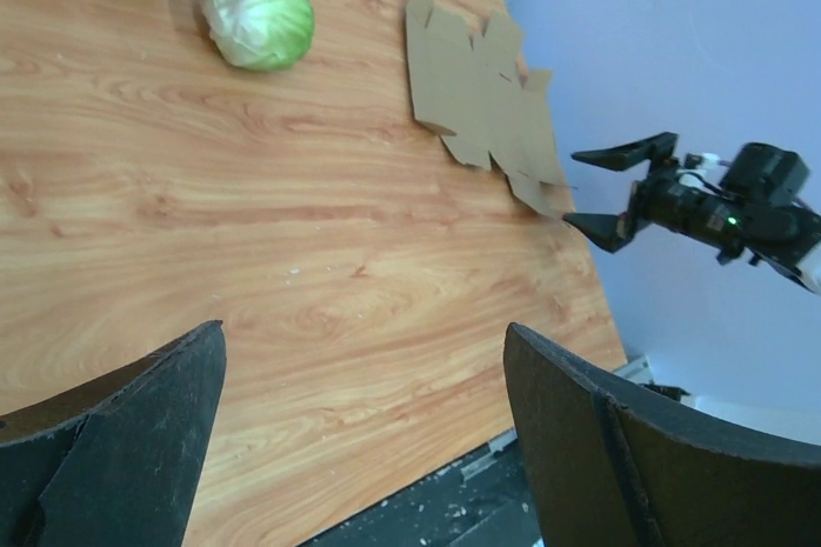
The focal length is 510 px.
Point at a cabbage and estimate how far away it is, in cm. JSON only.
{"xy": [260, 12], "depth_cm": 41.8}
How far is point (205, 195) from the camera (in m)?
0.418
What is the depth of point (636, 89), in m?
0.818
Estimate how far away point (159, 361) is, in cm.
10.7
